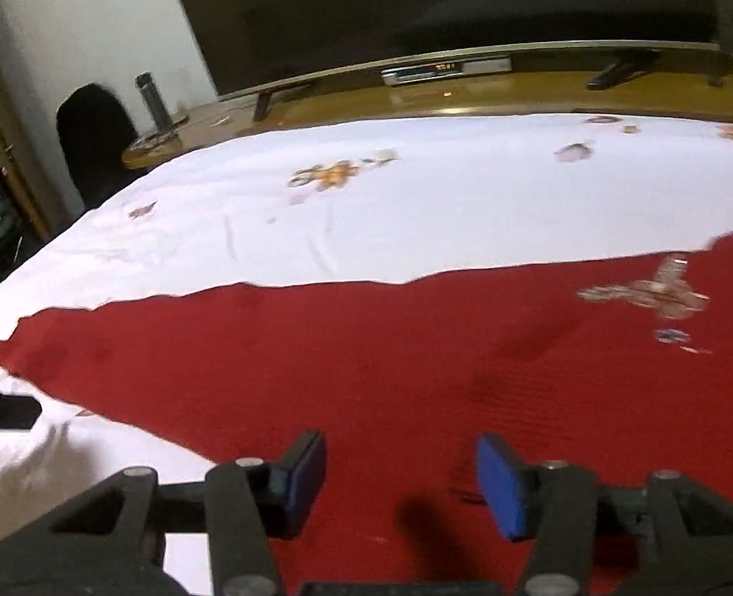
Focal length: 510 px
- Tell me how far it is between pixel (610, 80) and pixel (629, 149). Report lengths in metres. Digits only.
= 0.460
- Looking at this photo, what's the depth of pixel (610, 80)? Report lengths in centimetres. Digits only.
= 72.1
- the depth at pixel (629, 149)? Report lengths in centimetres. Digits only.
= 37.0
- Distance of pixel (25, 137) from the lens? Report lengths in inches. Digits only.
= 101.9
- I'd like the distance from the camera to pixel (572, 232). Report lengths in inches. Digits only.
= 12.1
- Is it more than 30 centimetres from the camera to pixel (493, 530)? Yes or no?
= no
